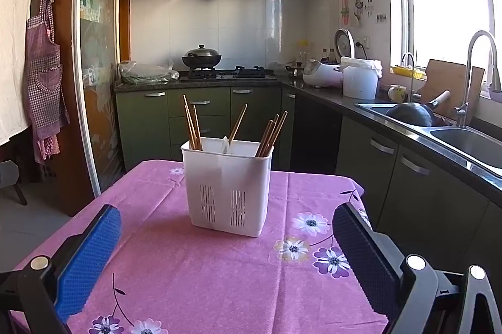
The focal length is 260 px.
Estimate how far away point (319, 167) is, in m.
1.38
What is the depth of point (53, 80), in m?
1.19
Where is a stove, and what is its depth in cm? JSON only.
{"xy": [257, 72], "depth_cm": 215.8}
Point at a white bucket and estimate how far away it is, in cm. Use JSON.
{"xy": [227, 186], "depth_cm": 41.0}
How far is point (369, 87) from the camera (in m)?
1.25
